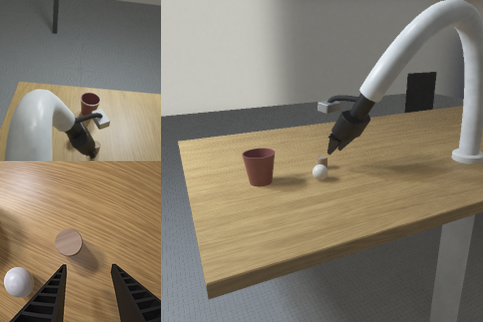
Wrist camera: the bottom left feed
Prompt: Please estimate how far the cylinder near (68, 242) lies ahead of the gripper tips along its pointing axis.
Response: roughly 27 millimeters

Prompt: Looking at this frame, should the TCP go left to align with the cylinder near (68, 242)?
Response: yes

